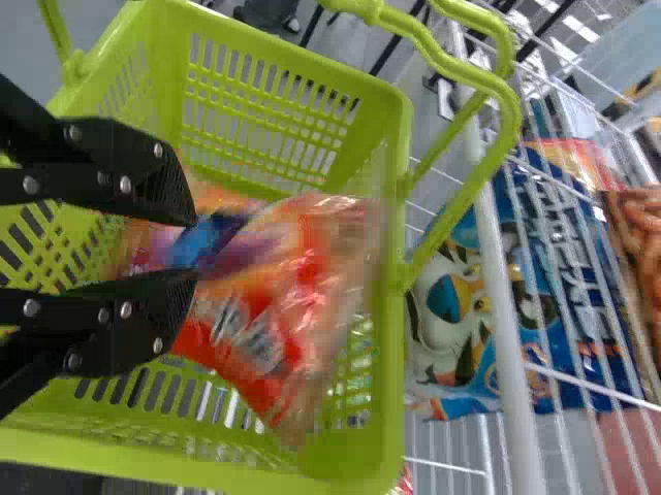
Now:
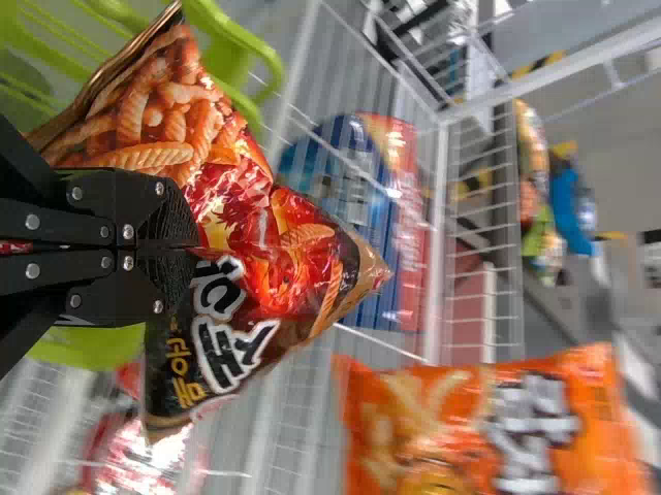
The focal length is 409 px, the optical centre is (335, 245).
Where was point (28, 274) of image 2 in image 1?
on the gripper
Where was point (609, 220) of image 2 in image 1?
out of view
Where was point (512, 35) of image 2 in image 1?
[598, 69]
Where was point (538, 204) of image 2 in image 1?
out of view
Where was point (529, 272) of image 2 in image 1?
out of view
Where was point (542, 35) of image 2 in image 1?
[635, 56]
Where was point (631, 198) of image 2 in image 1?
out of view
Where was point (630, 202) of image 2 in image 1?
out of view
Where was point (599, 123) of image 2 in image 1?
out of view
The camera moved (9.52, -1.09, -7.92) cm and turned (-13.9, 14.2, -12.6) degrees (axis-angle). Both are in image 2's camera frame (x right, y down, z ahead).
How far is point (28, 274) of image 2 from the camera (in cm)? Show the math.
Same point in image 1: it moves with the camera, so can't triangulate
Estimated depth: about 9.2 cm
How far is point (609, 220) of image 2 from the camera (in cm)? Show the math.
Same point in image 1: out of view, so can't triangulate
Estimated depth: about 211.1 cm
